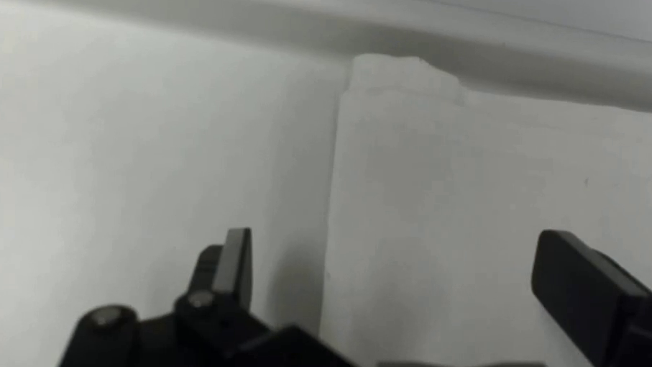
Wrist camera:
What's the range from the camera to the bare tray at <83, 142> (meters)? It's about 0.190 meters away.
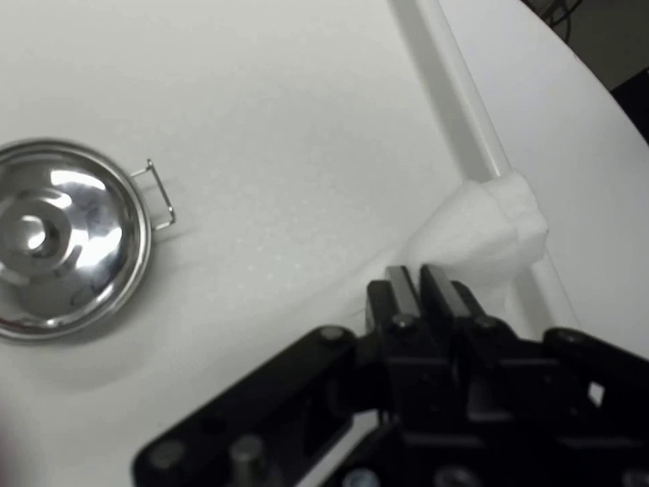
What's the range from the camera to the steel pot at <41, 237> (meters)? It's about 0.253 meters away.
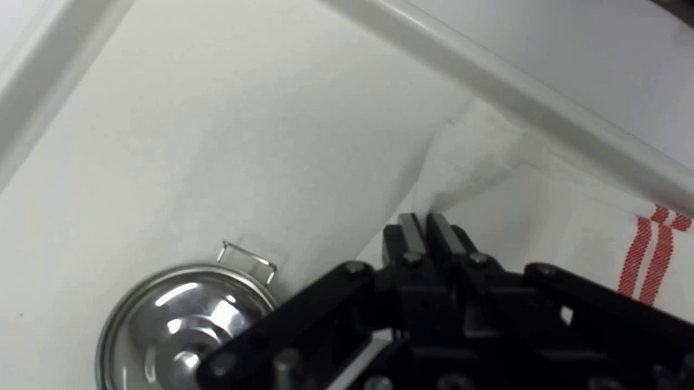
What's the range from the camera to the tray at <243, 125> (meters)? It's about 0.265 meters away.
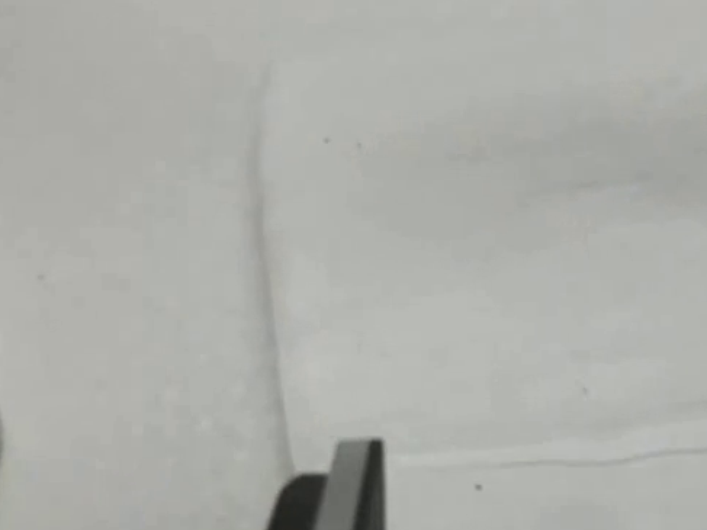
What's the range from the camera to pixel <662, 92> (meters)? It's about 0.282 meters away.
